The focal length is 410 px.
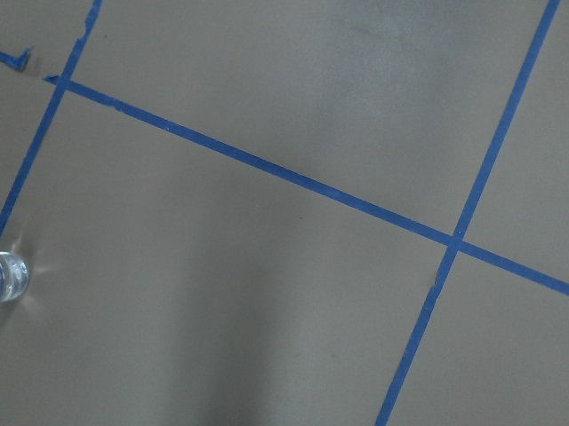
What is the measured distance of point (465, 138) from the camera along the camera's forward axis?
1.255 feet

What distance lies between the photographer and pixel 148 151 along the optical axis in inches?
15.38

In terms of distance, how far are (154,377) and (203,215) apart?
0.159 meters

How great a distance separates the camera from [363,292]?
38.1 centimetres

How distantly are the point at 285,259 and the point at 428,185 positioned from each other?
0.490 ft

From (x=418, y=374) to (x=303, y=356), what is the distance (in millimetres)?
106

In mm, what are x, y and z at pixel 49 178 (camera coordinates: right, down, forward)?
(-226, -31, 393)

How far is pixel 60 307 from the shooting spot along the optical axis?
0.388 m

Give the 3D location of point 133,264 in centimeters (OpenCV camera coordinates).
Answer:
(-14.3, 5.0, 38.8)

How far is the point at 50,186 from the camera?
0.392 metres

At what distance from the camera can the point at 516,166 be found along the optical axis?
1.248 ft

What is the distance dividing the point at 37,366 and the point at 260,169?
282 mm

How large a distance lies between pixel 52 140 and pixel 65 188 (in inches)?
1.89

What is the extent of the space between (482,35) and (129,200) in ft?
1.205

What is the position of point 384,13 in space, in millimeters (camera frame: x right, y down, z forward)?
(94, -188, 389)

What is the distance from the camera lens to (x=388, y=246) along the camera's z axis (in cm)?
38.1

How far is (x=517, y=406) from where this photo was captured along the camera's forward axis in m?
0.374

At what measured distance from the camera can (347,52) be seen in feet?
1.274
